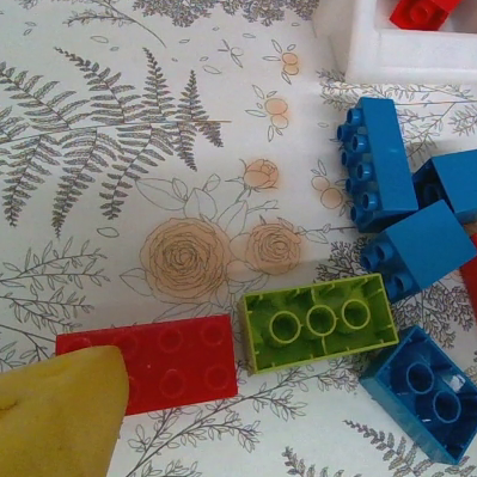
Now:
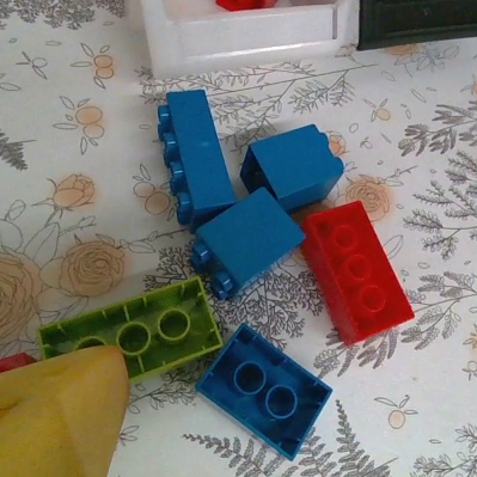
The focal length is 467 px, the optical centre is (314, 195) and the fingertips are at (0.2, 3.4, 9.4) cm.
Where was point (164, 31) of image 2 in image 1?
[369, 40]
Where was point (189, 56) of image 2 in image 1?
[381, 66]
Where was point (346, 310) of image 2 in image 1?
out of view
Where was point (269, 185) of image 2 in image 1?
[448, 199]
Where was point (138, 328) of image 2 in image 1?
[324, 311]
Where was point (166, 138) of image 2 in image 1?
[357, 139]
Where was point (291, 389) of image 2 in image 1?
[455, 397]
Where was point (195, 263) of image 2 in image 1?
[371, 261]
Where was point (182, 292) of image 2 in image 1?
[363, 285]
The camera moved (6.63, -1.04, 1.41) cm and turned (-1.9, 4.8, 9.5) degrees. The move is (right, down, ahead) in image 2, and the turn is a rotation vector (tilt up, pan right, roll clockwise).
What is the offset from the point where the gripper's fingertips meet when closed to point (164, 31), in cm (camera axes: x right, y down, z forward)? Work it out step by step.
In image 1: (369, 40)
Lens distortion: small
With the camera's turn undone = (369, 40) rotated by (1.9, -4.8, -9.5) degrees = (302, 20)
Shift in x = 302 − 164 = 138 px
Pixels from centre = 302 − 314 = -12 px
Depth = (focal length × move right − pixels from centre × move ahead) / shift = (467 × 6.63 − (-12) × 1.41) / 138 = (3096.21 − (-16.92)) / 138 = 3113.13 / 138 = 22.6 cm
Right of the camera = (x − centre x) × depth / focal length = (164 − 314) × 22.6 / 467 = -7.3 cm
Down from the camera = (y − centre y) × depth / focal length = (31 − 195) × 22.6 / 467 = -7.9 cm
Offset = (right, down, depth) − fingertips = (-7.3, -7.9, 22.6) − (0.2, 3.4, 9.4) = (-7.5, -11.3, 13.2) cm
Between the fingers? no
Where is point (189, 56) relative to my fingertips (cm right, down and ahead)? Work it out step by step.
In image 1: (381, 66)
Lens distortion: small
With the camera's turn undone = (381, 66) rotated by (1.9, -4.8, -9.5) degrees = (319, 44)
Shift in x = 319 − 189 = 130 px
Pixels from centre = 319 − 314 = 5 px
Depth = (focal length × move right − pixels from centre × move ahead) / shift = (467 × 6.63 − 5 × 1.41) / 130 = (3096.21 − 7.05) / 130 = 3089.16 / 130 = 23.8 cm
Right of the camera = (x − centre x) × depth / focal length = (189 − 314) × 23.8 / 467 = -6.4 cm
Down from the camera = (y − centre y) × depth / focal length = (56 − 195) × 23.8 / 467 = -7.1 cm
Offset = (right, down, depth) − fingertips = (-6.4, -7.1, 23.8) − (0.2, 3.4, 9.4) = (-6.6, -10.5, 14.4) cm
Between the fingers? no
